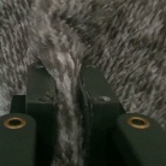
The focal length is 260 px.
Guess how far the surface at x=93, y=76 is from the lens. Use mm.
91 millimeters

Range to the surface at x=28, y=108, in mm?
78 millimeters

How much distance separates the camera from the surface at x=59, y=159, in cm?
8.5 centimeters

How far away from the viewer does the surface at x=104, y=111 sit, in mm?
78 millimeters

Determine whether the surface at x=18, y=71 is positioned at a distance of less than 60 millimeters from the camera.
nope

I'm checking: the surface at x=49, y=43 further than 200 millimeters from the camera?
nope

